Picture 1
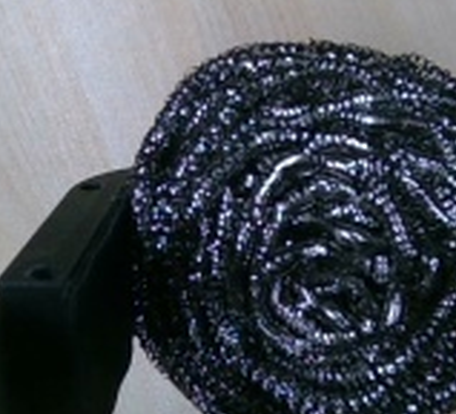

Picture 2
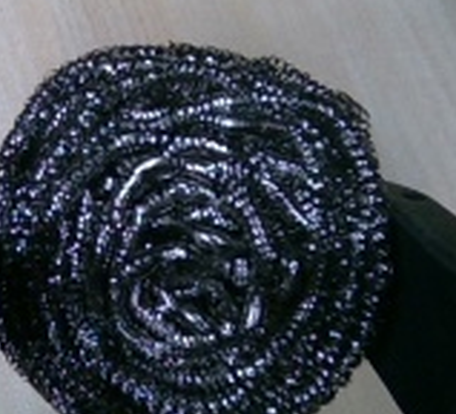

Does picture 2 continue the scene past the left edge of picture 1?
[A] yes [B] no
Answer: [B] no
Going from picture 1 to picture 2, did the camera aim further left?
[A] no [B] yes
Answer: [A] no
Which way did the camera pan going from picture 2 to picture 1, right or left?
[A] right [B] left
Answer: [B] left
